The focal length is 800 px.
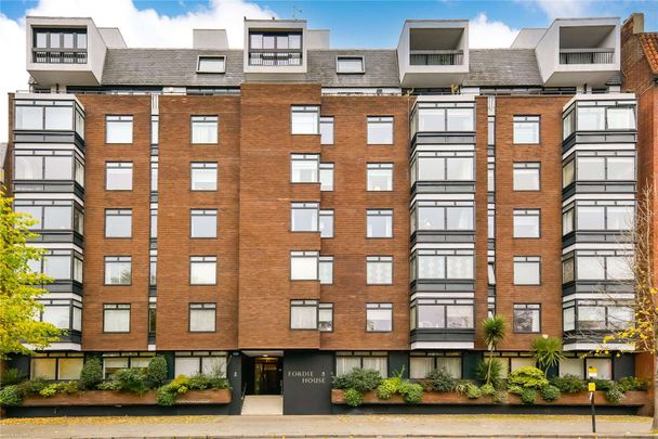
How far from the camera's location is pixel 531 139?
41.0 meters

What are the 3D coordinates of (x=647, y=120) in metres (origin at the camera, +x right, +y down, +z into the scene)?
(15.77, -4.87, 39.47)

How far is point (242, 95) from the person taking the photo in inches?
1581

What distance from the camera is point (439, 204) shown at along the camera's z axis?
130 ft

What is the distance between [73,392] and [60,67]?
16358 mm

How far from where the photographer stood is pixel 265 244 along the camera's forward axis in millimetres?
39281

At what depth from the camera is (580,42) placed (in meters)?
43.3

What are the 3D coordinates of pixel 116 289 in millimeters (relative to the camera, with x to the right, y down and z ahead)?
(-10703, 3540, 40156)

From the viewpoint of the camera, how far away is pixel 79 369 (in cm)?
3994

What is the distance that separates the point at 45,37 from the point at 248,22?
10.6 metres

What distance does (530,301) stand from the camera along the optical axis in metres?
40.1

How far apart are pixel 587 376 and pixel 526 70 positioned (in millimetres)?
16685

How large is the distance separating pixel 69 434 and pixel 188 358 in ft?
33.5

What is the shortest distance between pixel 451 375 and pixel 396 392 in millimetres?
3479

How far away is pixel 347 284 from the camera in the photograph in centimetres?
4059

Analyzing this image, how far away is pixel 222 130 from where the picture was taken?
4094 centimetres

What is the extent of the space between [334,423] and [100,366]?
12359 mm

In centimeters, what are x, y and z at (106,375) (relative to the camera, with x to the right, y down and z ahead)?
(-1117, 783, 4006)
